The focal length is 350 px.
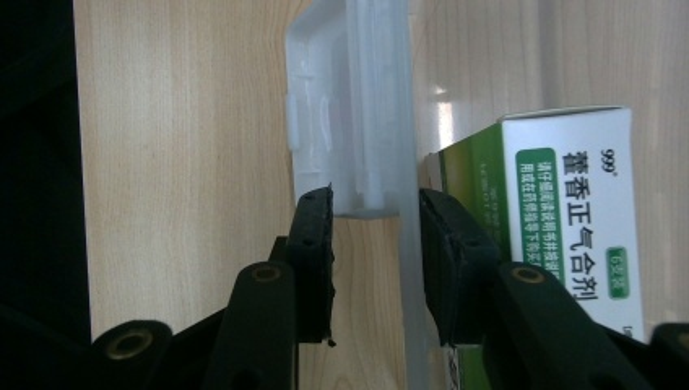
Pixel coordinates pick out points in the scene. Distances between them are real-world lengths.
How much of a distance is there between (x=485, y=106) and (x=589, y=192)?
0.342 feet

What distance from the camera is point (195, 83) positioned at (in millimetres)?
181

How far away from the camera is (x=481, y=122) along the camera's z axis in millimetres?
173

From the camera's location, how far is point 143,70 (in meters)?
0.18

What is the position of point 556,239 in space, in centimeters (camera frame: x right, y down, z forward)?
(4.9, 1.0, 8.0)

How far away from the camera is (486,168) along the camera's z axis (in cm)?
9.2

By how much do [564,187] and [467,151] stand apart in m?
0.03

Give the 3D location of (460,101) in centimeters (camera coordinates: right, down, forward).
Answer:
(5.8, -4.6, 17.3)

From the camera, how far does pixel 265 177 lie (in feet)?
0.59

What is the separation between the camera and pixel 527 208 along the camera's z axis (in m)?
0.08

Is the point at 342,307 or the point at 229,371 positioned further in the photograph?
the point at 342,307

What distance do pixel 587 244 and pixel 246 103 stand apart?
6.16 inches

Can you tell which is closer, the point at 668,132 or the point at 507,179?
the point at 507,179

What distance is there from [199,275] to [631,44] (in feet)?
0.79

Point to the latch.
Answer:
(291, 122)

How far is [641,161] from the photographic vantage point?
16.8 centimetres

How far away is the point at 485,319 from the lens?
0.233 feet
